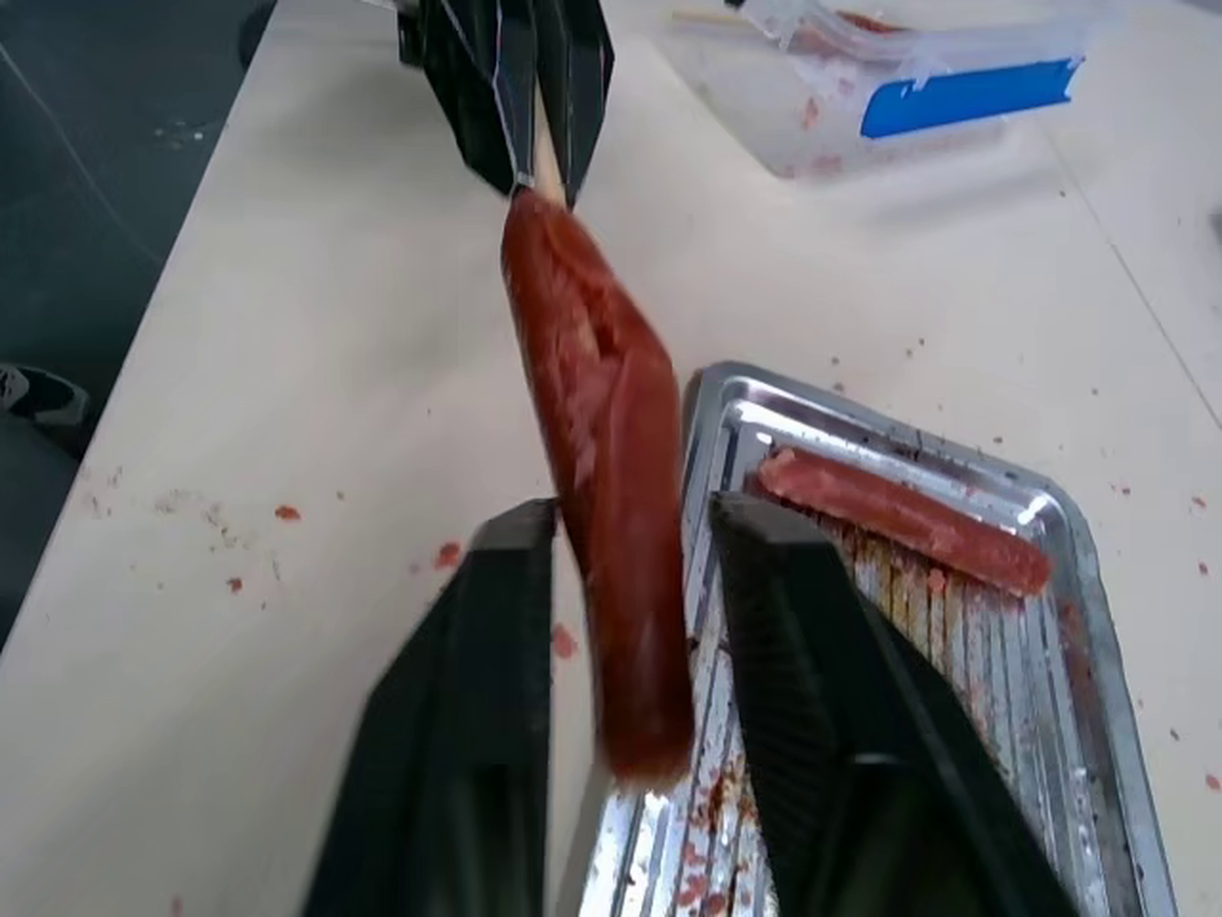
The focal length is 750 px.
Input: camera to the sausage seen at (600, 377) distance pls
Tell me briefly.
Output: The camera sees the sausage seen at (600, 377) at a depth of 9.4 centimeters.
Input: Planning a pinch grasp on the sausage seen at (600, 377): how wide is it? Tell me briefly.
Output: The sausage seen at (600, 377) is roughly 1.5 centimeters across.
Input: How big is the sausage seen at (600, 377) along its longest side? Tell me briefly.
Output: The actual length of the sausage seen at (600, 377) is close to 7.9 centimeters.
